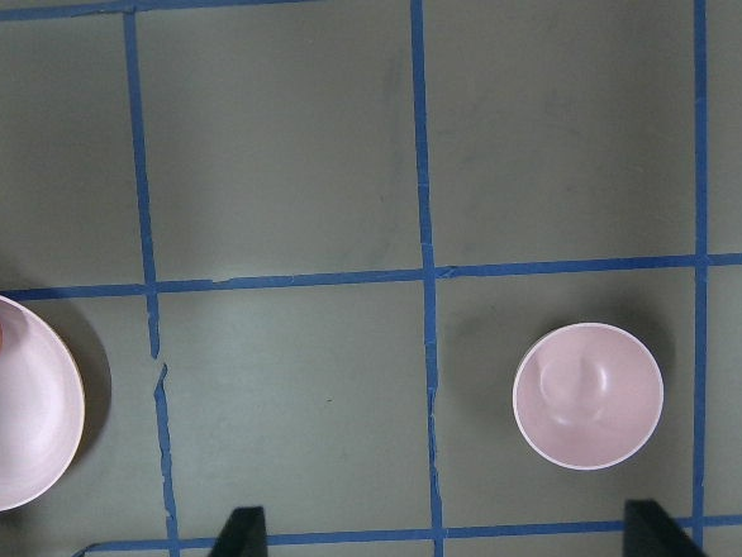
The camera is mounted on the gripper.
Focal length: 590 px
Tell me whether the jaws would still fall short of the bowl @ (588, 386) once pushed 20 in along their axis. no
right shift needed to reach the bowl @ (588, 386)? yes
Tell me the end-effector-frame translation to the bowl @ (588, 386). right 6.1 in, down 2.1 in and forward 14.3 in
